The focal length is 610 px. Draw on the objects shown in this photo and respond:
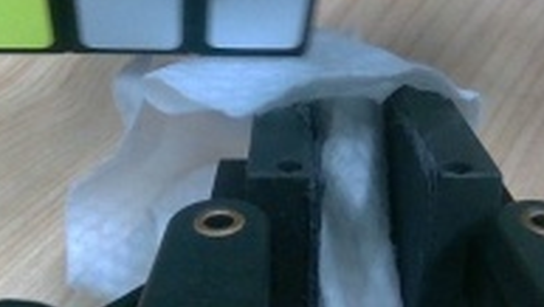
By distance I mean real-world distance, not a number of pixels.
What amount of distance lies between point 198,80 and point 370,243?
44mm

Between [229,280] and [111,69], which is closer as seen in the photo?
[229,280]

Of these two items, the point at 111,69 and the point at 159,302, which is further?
the point at 111,69

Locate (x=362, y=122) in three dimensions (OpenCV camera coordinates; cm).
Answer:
(1.4, -0.5, 9.3)

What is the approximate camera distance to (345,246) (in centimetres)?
8.9

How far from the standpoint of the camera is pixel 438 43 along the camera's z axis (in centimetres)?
19.7

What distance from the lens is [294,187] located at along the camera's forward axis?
7.5 cm

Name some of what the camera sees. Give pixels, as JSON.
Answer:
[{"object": "crumpled white wet wipe", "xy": [257, 88]}]

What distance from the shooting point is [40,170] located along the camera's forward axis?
0.565 ft

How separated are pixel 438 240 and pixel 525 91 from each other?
13.0 centimetres

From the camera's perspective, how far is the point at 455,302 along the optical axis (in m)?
0.08

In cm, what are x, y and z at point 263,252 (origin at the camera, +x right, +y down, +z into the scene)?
(-0.1, 1.0, 6.6)

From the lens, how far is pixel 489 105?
18.3cm

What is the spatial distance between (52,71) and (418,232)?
0.489ft

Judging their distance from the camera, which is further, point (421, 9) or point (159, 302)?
point (421, 9)

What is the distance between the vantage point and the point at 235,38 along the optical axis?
109mm

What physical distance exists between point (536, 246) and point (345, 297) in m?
0.03

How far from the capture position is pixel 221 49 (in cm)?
11.1
